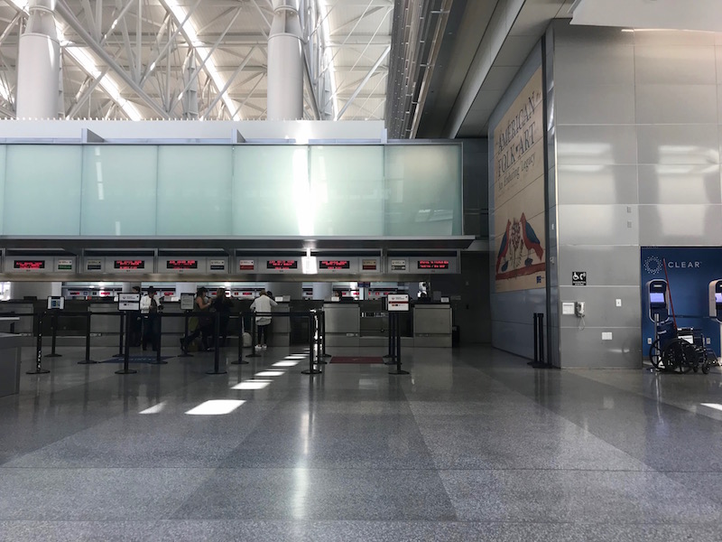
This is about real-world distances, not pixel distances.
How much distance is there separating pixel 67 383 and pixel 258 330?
858 centimetres

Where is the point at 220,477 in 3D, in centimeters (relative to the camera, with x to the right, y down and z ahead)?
(-96, 141, 383)

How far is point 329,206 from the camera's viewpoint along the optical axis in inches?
608

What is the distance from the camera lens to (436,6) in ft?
37.3

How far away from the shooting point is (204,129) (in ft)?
53.2

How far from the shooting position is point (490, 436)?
5094 millimetres

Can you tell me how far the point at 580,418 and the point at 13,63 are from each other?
3986 centimetres

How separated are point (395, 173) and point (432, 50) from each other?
337 cm

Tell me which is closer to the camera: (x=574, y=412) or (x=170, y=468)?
(x=170, y=468)

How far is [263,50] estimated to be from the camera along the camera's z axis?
111 feet

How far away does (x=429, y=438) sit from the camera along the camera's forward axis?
5.02m

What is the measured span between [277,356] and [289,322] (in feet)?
12.1

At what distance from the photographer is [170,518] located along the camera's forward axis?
3.09 meters

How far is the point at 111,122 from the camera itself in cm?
1625

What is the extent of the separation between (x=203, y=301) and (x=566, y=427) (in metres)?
11.6

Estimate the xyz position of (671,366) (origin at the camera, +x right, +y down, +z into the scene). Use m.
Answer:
(5.64, 1.73, 10.17)

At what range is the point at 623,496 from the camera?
3.48 m

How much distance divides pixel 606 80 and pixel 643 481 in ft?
31.1

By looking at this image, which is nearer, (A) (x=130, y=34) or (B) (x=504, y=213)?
(B) (x=504, y=213)

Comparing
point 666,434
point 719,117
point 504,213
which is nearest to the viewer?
point 666,434

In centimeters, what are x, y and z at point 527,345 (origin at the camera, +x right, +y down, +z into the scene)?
(384, 172, 1294)

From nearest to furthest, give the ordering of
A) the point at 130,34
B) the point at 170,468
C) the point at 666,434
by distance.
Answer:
the point at 170,468
the point at 666,434
the point at 130,34
